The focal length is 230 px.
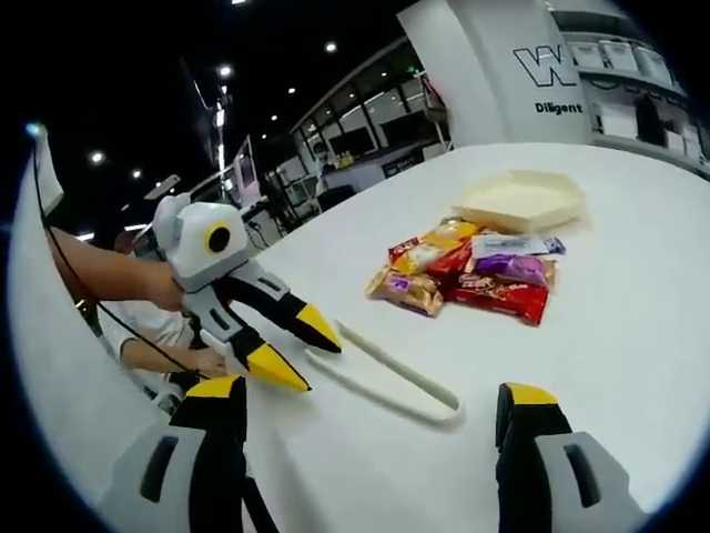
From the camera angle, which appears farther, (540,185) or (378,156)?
(378,156)

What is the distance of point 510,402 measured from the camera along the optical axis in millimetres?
76

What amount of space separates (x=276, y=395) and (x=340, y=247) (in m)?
0.285

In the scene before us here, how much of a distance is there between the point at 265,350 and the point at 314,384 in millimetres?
54

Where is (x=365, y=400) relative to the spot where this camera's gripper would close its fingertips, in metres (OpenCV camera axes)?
(-0.013, 0.034, 0.027)

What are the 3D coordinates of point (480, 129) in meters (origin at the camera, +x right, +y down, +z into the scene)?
(1.187, -1.563, 1.908)

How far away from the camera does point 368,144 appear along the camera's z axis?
278.9 centimetres

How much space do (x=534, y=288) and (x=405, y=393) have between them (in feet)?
0.433

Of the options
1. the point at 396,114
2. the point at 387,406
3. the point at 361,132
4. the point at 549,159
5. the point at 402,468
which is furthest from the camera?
the point at 396,114

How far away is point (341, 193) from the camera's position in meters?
2.638

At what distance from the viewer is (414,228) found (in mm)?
363

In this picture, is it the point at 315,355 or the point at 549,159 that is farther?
the point at 549,159

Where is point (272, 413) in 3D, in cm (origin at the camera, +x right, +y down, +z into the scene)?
(-8.4, 11.9, 16.7)

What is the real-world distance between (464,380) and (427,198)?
410 mm

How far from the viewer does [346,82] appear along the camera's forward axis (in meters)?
3.352

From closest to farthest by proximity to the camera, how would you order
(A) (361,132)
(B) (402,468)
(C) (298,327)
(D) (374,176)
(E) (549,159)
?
(B) (402,468) → (C) (298,327) → (E) (549,159) → (D) (374,176) → (A) (361,132)

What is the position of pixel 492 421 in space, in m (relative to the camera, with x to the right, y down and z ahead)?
(0.073, 0.085, 0.105)

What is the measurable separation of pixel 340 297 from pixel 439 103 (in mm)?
2679

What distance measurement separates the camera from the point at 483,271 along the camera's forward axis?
20.1cm

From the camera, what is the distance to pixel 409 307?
220 millimetres

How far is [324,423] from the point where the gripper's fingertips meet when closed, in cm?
7.1

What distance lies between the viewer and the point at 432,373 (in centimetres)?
15.2

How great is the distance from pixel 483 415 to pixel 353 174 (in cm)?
262.4

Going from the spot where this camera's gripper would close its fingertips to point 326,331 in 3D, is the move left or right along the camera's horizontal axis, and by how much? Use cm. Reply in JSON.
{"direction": "left", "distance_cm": 4.7}

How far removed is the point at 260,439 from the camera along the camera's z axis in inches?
5.76

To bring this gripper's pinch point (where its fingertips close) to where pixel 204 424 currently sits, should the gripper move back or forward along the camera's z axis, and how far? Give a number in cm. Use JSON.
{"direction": "back", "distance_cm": 7.1}

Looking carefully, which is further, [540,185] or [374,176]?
[374,176]
